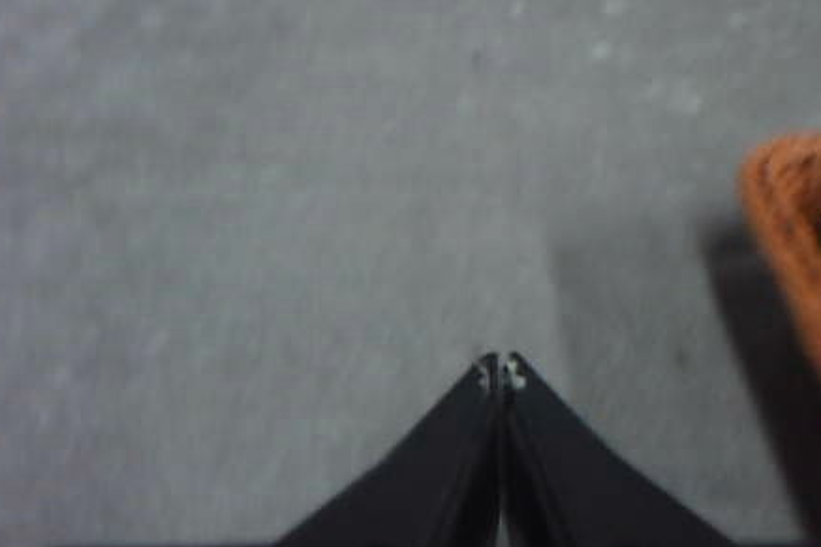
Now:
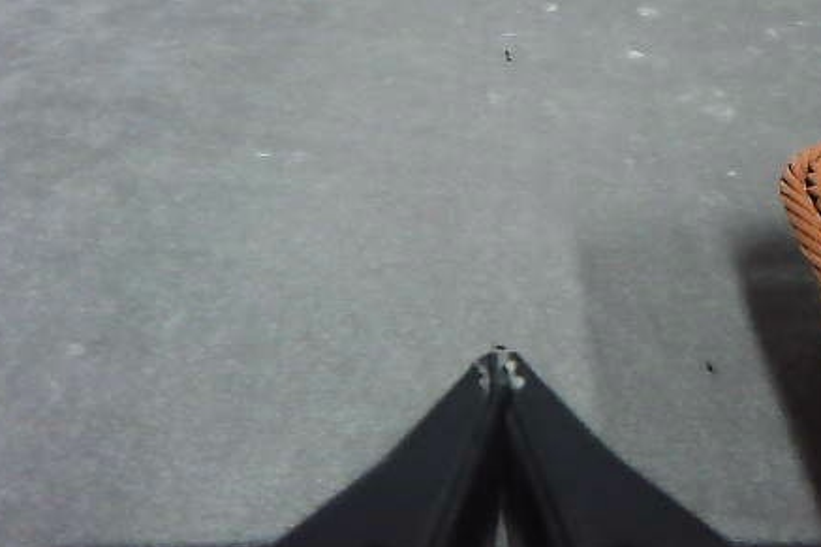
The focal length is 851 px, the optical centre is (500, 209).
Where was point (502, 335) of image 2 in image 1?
[478, 337]
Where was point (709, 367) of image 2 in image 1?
[680, 355]
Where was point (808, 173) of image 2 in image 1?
[764, 168]
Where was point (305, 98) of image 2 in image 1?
[277, 113]
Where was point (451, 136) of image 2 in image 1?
[423, 143]
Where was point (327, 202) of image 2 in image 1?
[303, 215]
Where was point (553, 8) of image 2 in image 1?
[520, 9]
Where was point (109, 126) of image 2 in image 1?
[85, 152]
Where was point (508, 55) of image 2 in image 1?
[477, 59]
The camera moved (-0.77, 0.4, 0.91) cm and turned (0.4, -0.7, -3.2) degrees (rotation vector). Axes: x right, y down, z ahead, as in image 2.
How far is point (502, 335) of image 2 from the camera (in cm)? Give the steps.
In image 1: (478, 337)
Lens distortion: small
Corrected for the turn = (478, 337) rotated by (-0.4, 0.7, 3.2) degrees = (481, 342)
Shift in x = 481 - 502 = -21 px
Pixels from centre = 481 - 500 = -19 px
Depth = (focal length · move right - pixels from centre · move ahead) / shift = (851 · (-0.77) - (-19) · 0.91) / (-21) = (-655.27 - (-17.29)) / (-21) = -637.98 / (-21) = 30.4 cm
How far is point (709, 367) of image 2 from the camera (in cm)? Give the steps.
In image 1: (680, 355)
Lens distortion: small
Corrected for the turn = (680, 355) rotated by (-0.4, 0.7, 3.2) degrees = (682, 372)
Shift in x = 682 - 709 = -27 px
Pixels from centre = 682 - 500 = 182 px
Depth = (focal length · move right - pixels from centre · move ahead) / shift = (851 · (-0.77) - 182 · 0.91) / (-27) = (-655.27 - 165.62) / (-27) = -820.89 / (-27) = 30.4 cm
